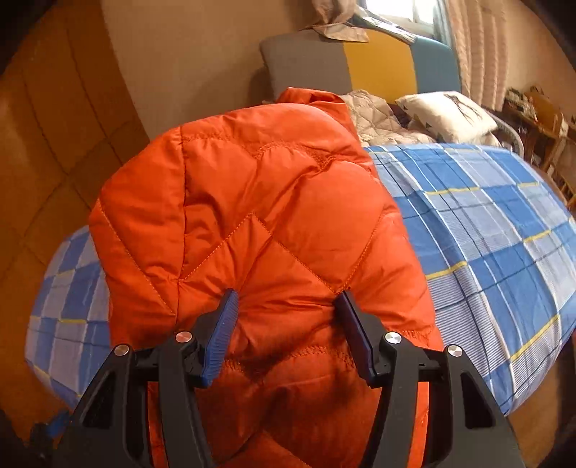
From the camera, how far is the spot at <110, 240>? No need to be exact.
Roughly 10 cm.

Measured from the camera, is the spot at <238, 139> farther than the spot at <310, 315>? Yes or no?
Yes

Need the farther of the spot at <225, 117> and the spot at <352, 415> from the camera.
The spot at <225, 117> is more distant.

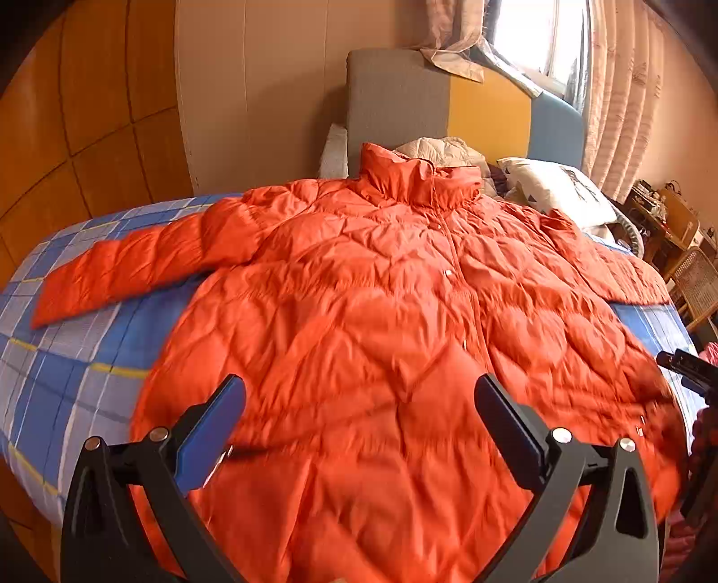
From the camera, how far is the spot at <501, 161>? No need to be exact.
Roughly 75 cm.

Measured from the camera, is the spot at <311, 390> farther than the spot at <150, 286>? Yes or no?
No

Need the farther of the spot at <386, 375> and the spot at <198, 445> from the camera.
The spot at <386, 375> is more distant.

